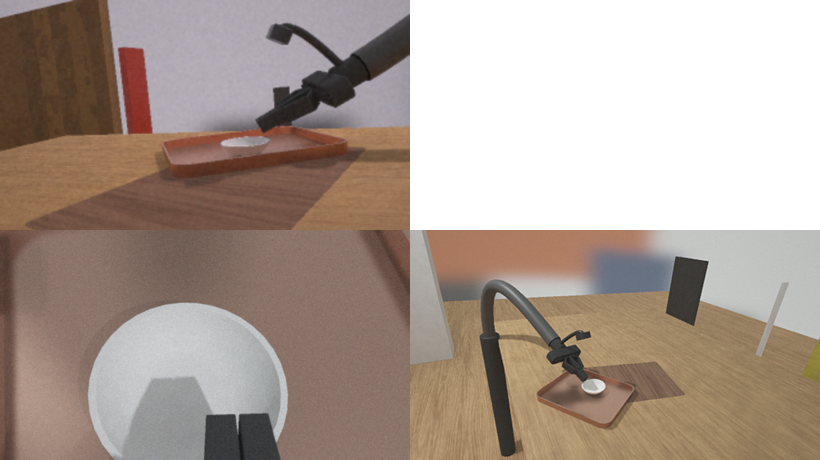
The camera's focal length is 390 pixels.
How far back from the lens is the bowl near [181, 381]? Answer in centimetres. Leave out the unit. 18.5
please estimate depth for the tray near [256, 276]
Answer in centimetres. Leave out the unit. 22.3
If I'm looking through this camera, how far away is the surface at [300, 304]? Answer in centimetres. Leave out the unit. 21.7
